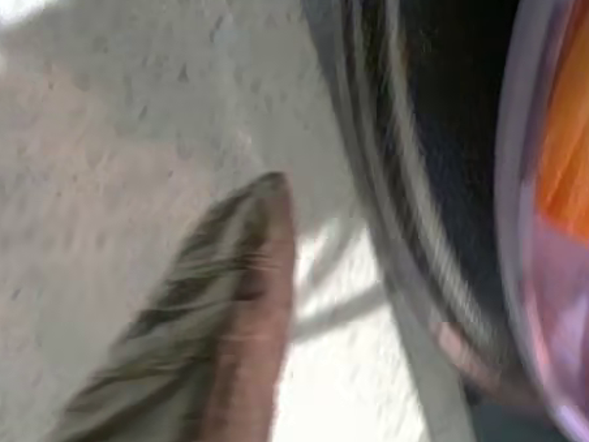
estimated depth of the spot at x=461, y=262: 6.2 in
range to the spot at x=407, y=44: 5.4 in
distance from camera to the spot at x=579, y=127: 5.6 in
